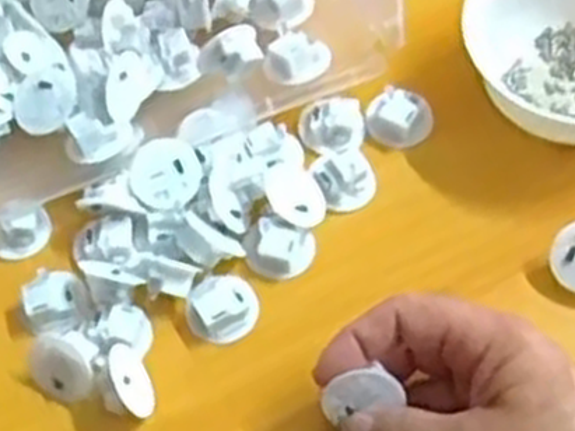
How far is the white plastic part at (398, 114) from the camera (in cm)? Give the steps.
Endpoints: (364, 117), (433, 117)
True span: about 3.5 cm
Span in the image = 433 - 364 = 69 px
Focal length: about 1080 px
Distance from the camera = focal length * true span / span in the image = 1080 * 3.5 / 69 = 54.8 cm
